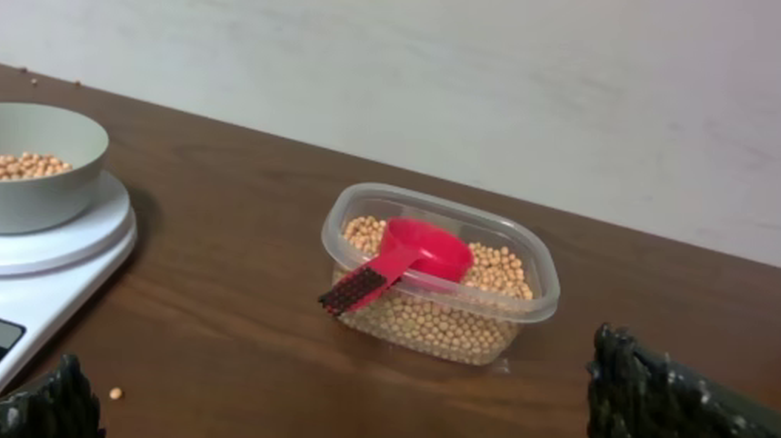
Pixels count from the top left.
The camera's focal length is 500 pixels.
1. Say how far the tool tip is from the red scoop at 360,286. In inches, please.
It's 7.1 inches.
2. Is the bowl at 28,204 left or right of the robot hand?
Left, no doubt.
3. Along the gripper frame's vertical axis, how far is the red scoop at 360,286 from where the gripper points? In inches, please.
Shift 3.1 inches down.
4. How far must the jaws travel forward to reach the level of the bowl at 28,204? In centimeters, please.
It's 20.1 centimeters.
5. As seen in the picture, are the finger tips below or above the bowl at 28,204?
The finger tips appear below the bowl at 28,204 in the picture.
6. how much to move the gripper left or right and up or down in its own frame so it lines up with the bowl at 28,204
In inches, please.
The gripper should go 7.1 inches left and 1.8 inches down.
